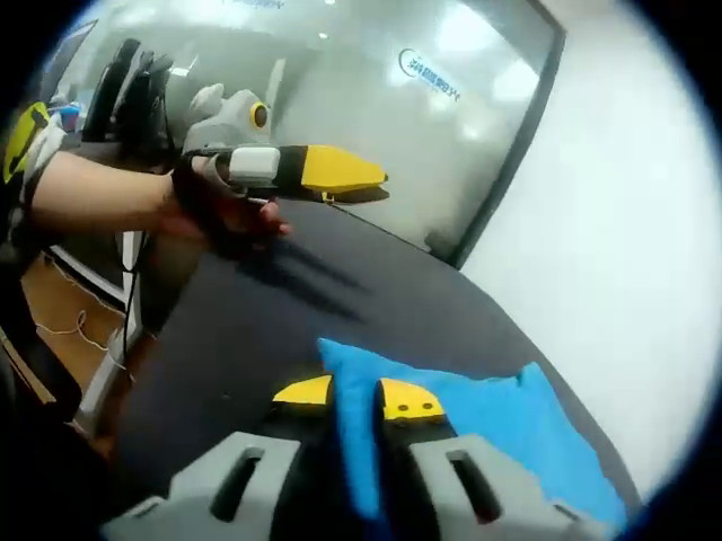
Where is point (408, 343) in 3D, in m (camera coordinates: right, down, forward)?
(0.044, 0.065, 0.201)

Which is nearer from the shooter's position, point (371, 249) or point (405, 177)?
point (371, 249)

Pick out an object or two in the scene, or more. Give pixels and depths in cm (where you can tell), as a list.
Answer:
- dark table (282, 327): 14.4 cm
- blue cloth (474, 423)

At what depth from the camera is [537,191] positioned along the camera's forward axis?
1.991ft

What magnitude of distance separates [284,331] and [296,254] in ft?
0.408

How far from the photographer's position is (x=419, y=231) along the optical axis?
820 mm

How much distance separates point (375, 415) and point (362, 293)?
0.155m

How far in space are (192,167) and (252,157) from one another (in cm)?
6.6

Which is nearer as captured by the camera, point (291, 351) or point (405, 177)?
point (291, 351)

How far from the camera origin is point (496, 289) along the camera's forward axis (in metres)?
0.676

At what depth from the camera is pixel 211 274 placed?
0.150 metres

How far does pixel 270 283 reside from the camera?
18.0cm

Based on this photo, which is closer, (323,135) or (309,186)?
(309,186)

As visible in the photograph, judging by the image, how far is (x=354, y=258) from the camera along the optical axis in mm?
328

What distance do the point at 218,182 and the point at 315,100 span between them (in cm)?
59.5

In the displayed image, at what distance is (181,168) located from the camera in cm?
14.1

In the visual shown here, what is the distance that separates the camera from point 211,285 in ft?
0.460

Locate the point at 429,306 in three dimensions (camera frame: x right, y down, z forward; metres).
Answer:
(0.096, 0.049, 0.312)
